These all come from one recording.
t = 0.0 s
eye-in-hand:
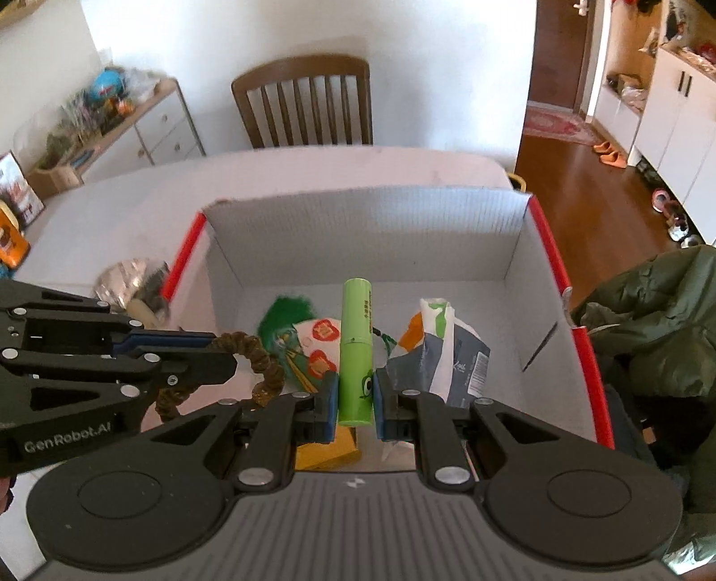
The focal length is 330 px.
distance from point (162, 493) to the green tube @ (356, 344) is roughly 118mm
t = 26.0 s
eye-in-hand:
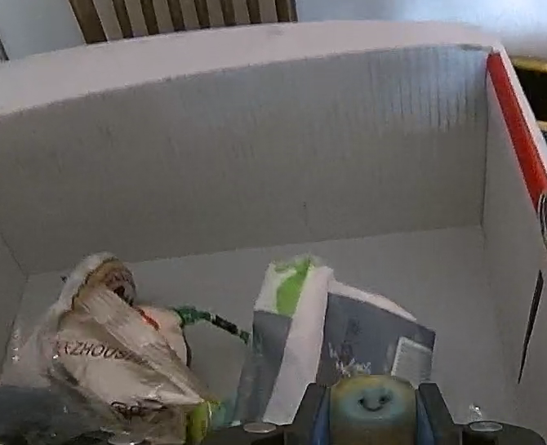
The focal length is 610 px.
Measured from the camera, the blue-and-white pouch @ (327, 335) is 211mm away.
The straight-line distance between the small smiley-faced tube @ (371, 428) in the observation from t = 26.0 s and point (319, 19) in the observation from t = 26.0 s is 1217mm.
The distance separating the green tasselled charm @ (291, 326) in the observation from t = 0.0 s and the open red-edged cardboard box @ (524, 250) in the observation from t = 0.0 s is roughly 202mm.
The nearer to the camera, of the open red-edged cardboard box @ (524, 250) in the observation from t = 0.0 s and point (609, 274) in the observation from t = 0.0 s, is the open red-edged cardboard box @ (524, 250) in the observation from t = 0.0 s.
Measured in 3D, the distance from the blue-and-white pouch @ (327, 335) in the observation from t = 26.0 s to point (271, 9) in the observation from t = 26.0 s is 1002mm.
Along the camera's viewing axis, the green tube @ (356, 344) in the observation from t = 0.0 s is 156mm out.
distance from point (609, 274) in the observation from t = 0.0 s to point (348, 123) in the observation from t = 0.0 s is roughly 1269mm
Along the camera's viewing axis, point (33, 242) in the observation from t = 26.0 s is 339mm out.
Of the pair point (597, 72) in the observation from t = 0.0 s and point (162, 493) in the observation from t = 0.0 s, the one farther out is point (597, 72) in the observation from t = 0.0 s.
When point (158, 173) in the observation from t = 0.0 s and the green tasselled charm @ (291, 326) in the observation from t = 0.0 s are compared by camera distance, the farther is point (158, 173) in the observation from t = 0.0 s.
